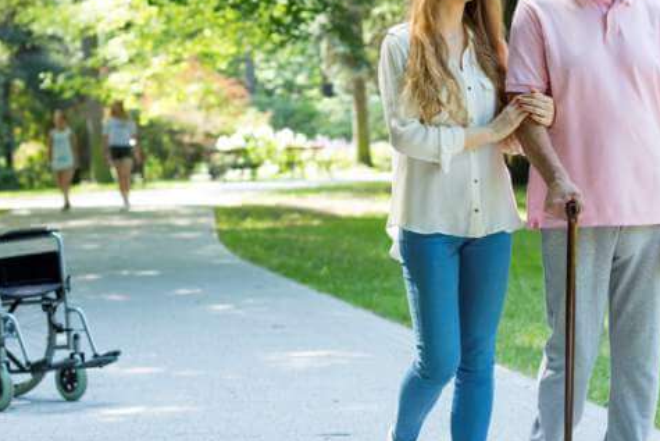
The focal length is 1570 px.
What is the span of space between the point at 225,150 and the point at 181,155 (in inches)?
200

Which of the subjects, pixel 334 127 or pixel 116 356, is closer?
pixel 116 356

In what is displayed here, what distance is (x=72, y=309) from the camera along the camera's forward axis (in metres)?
8.73

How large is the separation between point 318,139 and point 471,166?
42.0 meters

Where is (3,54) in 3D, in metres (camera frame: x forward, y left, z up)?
(45.46, 9.37, 4.75)

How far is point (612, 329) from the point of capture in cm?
552

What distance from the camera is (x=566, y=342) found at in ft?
17.6

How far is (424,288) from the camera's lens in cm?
529

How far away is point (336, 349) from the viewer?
32.7 ft

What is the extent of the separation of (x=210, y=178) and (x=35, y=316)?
31153 mm

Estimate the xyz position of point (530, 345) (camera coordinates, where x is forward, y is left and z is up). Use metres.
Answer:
(10.03, -1.28, -0.80)

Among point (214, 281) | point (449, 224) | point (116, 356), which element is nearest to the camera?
point (449, 224)

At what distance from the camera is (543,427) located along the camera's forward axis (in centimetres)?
560

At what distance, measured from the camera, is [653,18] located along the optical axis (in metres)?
5.38

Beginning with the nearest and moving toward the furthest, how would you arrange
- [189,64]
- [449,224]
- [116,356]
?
[449,224] < [116,356] < [189,64]

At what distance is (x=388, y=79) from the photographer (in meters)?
5.36

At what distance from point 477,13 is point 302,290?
824 cm

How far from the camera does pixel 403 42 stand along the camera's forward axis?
5.33 metres

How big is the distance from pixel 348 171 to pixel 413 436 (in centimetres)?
3856

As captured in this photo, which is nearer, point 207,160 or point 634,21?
point 634,21

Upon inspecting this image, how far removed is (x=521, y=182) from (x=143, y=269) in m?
14.6

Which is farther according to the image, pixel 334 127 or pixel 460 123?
pixel 334 127

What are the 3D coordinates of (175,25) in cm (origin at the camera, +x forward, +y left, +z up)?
(3466, 339, 428)
